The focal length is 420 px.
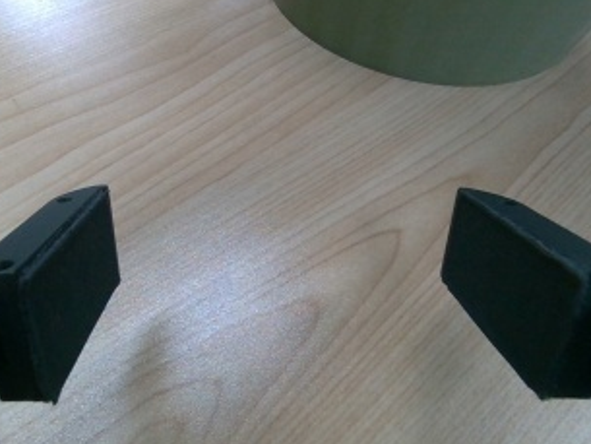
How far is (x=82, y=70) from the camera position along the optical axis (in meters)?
0.172

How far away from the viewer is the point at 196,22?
0.646 feet

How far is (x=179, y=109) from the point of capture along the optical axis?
166 millimetres

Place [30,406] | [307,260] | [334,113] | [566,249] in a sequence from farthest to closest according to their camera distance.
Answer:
[334,113], [307,260], [30,406], [566,249]

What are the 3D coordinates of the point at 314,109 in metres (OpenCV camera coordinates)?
(0.008, -0.046, 0.174)

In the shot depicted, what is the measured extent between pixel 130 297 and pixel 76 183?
5.0 cm

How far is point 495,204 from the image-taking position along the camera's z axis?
0.312 ft

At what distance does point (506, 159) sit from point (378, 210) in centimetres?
6.0

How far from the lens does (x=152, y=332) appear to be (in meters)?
0.120

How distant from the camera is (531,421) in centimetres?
12.0

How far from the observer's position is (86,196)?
0.288 ft

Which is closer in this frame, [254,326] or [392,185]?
[254,326]

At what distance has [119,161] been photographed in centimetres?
15.0

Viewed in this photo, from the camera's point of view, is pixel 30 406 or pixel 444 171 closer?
pixel 30 406

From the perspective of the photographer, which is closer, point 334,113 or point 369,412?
point 369,412

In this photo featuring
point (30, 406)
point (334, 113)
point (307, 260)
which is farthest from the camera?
point (334, 113)

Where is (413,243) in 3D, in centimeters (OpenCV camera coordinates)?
(4.0, 0.7, 14.6)

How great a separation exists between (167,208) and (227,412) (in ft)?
0.225

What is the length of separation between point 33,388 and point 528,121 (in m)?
0.196

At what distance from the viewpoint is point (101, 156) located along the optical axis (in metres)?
0.150

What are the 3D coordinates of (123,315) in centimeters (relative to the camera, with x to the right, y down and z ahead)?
(-5.1, 2.8, 12.1)

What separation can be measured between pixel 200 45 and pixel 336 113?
7.1 cm

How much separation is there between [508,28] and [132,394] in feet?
0.602
